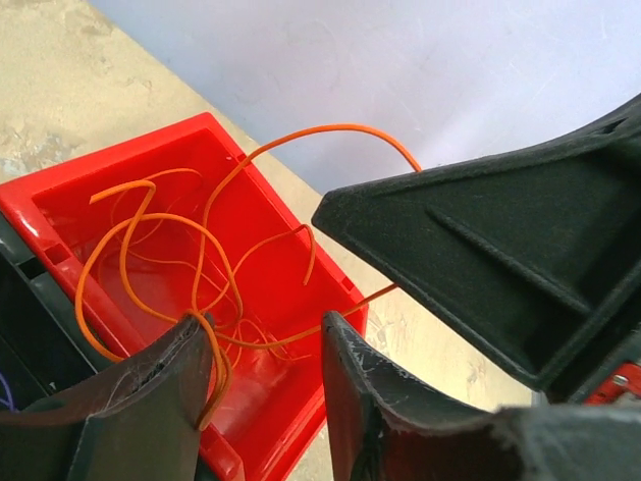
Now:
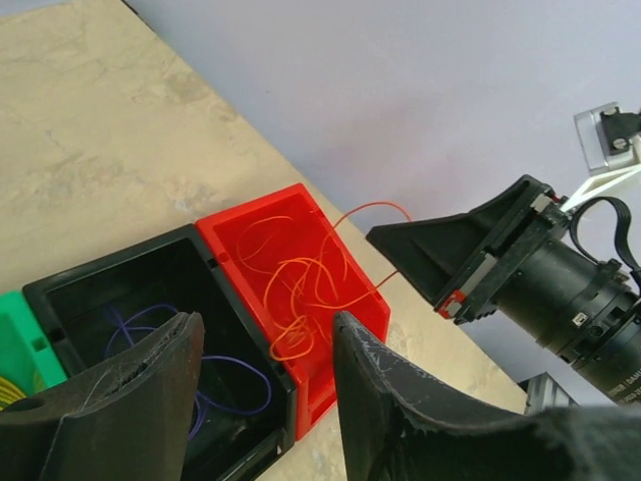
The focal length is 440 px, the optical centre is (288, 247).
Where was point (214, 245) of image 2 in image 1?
[35, 231]
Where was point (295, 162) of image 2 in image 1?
[205, 93]
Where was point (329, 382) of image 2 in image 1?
[284, 433]
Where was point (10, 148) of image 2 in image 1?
out of view
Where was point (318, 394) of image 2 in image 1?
[268, 461]
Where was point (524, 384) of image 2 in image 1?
hidden
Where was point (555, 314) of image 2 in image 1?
moved
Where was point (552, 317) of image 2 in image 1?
moved
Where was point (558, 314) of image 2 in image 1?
moved
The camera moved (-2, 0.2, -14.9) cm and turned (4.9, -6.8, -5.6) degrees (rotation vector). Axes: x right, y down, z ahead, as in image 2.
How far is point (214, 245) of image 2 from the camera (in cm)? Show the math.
In image 1: (35, 231)
Lens distortion: small
With the camera's turn undone = (35, 231) rotated by (-4.9, 6.8, 5.6) degrees = (101, 248)
Shift in x = 101 − 214 = -113 px
Pixels from centre = 101 − 288 = -187 px
Depth = (focal length × move right − pixels from centre × move ahead) ÷ shift = (440 × (-2) − (-187) × (-14.9)) ÷ (-113) = (-880 − 2786.3) ÷ (-113) = -3666.3 ÷ (-113) = 32.4 cm
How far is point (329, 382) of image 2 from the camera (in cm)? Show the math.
In image 1: (284, 433)
Lens distortion: small
With the camera's turn undone = (284, 433) rotated by (-4.9, 6.8, 5.6) degrees = (316, 481)
Shift in y = 481 − 382 = 99 px
Pixels from centre = 481 − 247 = 234 px
Depth = (focal length × move down − pixels from centre × move ahead) ÷ shift = (440 × 0.2 − 234 × (-14.9)) ÷ 99 = (88 − (-3486.6)) ÷ 99 = 3574.6 ÷ 99 = 36.1 cm
